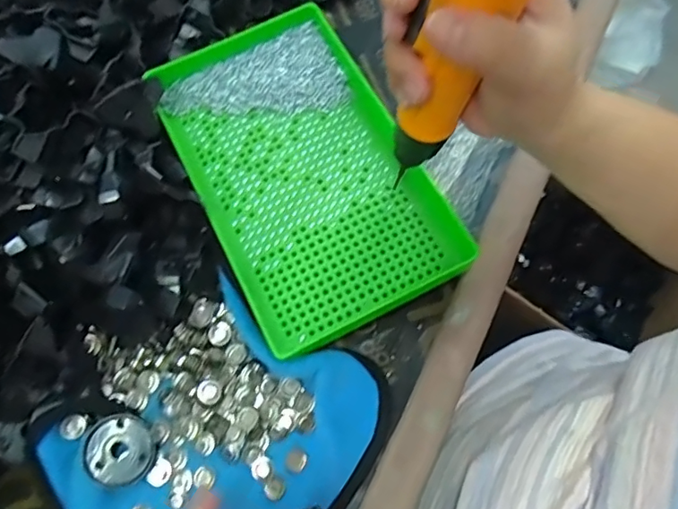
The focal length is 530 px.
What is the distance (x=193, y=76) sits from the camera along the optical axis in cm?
41.5

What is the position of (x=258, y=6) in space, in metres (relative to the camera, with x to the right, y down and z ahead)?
(-0.070, -0.216, 0.459)

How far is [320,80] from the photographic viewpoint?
415mm

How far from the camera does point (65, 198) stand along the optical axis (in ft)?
1.109

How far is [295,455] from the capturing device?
0.335 m

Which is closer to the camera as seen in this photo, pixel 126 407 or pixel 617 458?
pixel 617 458

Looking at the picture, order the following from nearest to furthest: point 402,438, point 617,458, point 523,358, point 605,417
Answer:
point 617,458 → point 605,417 → point 402,438 → point 523,358

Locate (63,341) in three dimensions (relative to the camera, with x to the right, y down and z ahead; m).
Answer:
(-0.178, 0.056, 0.337)

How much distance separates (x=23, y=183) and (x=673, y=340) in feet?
1.300

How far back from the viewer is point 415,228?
381mm

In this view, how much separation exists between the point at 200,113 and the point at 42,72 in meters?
0.110

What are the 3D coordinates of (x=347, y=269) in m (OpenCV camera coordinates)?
(0.006, 0.010, 0.371)

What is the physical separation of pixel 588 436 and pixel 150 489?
266mm

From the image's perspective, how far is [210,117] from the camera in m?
0.413

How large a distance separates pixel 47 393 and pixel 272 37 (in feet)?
1.003

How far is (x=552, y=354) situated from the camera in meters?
0.463

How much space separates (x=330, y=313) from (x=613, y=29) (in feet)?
2.373

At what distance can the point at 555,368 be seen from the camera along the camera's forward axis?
450 millimetres

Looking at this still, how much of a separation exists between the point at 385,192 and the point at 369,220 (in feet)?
0.086

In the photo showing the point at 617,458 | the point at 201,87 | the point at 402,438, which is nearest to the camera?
the point at 617,458

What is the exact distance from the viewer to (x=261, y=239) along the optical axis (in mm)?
380

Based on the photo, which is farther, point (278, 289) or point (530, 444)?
point (278, 289)

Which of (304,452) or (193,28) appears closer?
(304,452)
